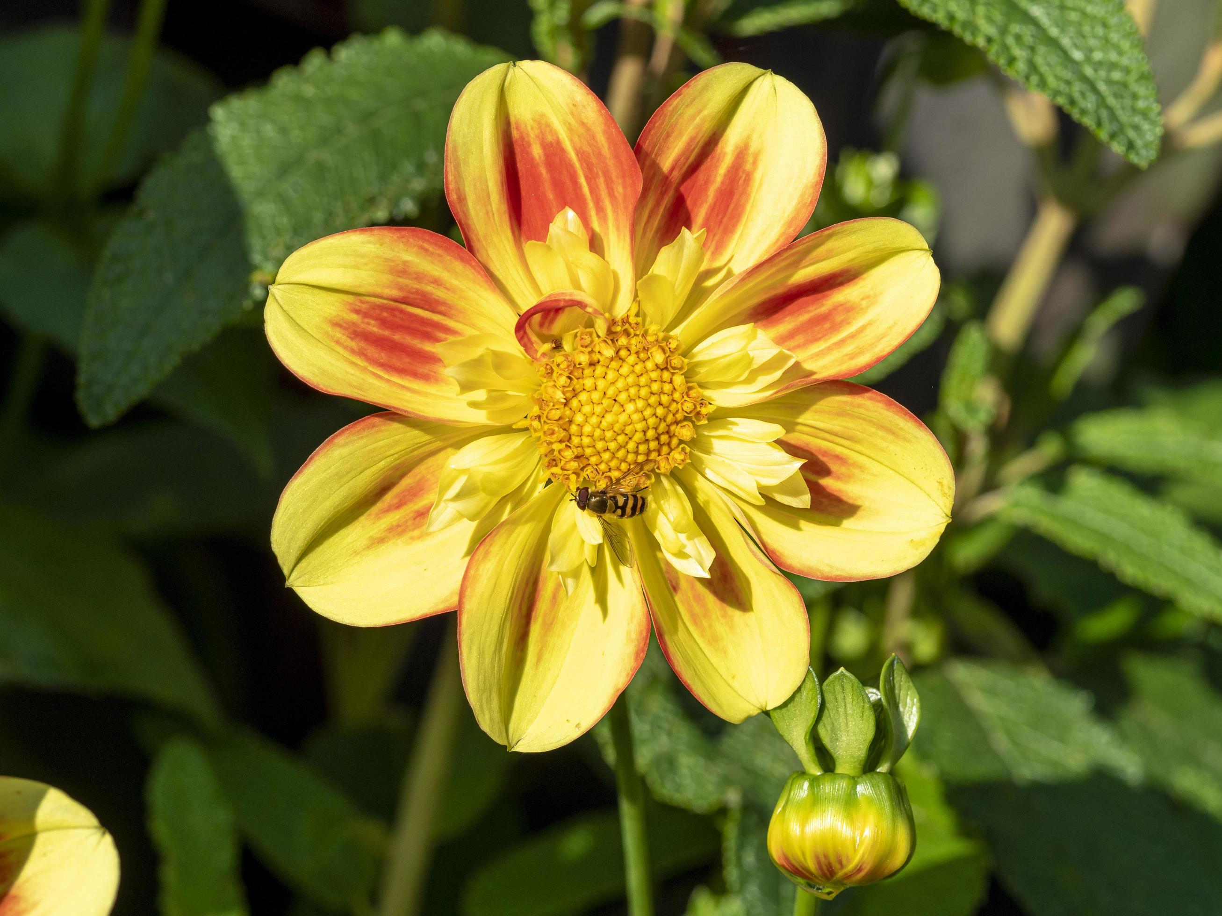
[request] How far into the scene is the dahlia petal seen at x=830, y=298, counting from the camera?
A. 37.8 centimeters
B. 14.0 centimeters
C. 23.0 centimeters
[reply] C
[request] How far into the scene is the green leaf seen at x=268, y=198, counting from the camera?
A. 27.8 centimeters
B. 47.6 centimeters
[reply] A
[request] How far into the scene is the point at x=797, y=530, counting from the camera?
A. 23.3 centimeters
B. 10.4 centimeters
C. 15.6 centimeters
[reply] A
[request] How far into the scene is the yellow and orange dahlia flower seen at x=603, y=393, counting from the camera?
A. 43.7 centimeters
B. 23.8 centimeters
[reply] B
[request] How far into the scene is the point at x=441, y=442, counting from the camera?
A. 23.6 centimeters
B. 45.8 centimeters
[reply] A
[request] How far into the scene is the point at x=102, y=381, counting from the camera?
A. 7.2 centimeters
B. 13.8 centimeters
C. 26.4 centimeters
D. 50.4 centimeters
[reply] C
